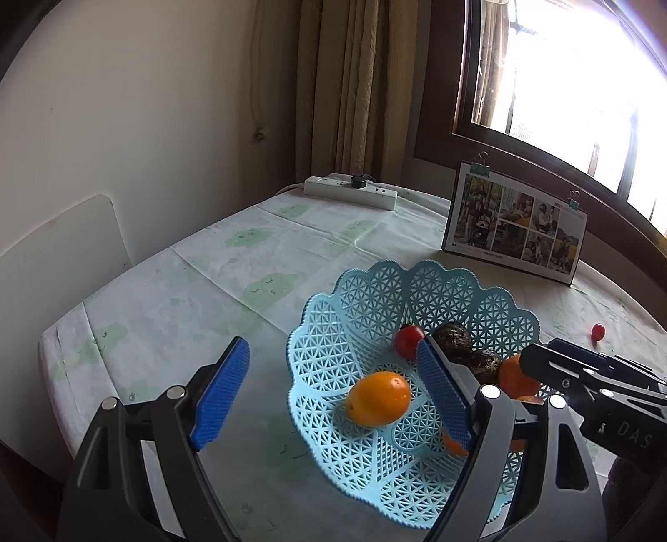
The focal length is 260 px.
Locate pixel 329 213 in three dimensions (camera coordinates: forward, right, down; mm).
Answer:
(435, -3, -103)

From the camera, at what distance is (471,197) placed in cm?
33.5

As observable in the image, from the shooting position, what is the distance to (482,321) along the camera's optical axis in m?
0.212

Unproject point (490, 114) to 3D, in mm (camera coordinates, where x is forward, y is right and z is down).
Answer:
(693, 602, -600)

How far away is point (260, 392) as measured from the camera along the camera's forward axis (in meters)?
0.172

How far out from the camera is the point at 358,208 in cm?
46.4

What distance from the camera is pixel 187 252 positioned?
310 millimetres

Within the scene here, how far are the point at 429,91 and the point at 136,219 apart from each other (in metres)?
0.924

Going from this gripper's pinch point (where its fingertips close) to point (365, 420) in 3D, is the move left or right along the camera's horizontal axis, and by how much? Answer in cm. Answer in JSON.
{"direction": "right", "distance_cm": 2.2}

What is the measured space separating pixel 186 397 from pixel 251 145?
0.779 meters

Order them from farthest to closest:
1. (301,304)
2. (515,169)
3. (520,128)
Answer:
(520,128) → (515,169) → (301,304)

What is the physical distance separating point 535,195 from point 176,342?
52.1 centimetres

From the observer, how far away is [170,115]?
43.8 cm

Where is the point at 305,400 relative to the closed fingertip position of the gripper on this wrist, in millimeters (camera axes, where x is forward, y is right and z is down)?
(4, -14, 39)

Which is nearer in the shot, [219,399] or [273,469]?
[219,399]

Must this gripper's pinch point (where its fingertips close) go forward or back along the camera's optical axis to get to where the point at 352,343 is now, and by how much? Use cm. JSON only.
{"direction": "forward", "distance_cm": 6.9}

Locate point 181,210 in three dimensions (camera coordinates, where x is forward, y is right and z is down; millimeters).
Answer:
(587, -401, -167)

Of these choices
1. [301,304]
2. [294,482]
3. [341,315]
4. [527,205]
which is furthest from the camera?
[527,205]

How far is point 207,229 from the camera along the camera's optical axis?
364 millimetres

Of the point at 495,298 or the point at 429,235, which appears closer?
the point at 495,298

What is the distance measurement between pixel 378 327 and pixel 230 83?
718mm

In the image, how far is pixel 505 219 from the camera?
331mm

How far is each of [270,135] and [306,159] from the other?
147 millimetres

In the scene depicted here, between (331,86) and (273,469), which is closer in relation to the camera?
(273,469)

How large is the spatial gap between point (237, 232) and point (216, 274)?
10.2 cm

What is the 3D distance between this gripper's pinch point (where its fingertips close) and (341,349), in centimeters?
6.6

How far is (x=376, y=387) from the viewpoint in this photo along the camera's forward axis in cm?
14.6
